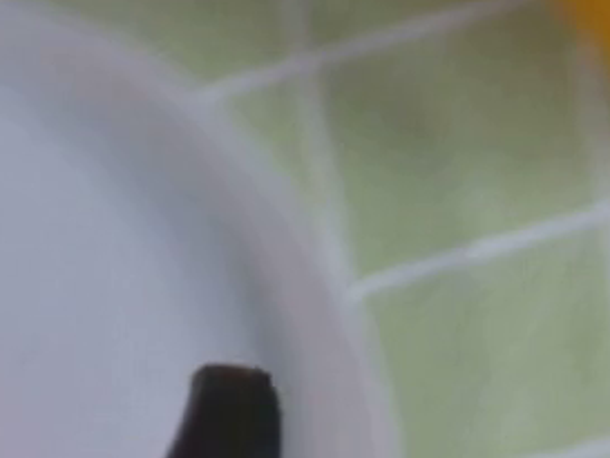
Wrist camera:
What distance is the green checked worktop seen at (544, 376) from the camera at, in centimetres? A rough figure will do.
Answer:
About 25 cm.
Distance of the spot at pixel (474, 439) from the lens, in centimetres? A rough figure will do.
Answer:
About 25 cm.
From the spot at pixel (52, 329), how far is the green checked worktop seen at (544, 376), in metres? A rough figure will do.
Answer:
About 0.09 m.
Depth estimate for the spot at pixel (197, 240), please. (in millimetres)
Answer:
About 235 mm.
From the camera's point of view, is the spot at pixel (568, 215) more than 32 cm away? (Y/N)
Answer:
N.
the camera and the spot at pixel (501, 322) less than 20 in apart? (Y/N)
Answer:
Y.
